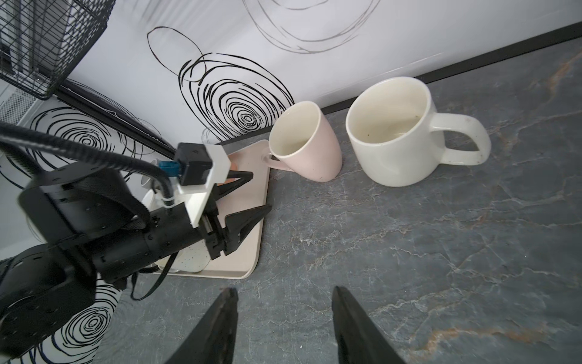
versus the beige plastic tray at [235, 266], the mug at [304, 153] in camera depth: closer
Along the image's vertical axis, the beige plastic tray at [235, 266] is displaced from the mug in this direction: down.
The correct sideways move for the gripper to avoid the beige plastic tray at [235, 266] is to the right.
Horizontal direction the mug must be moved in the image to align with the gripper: left.
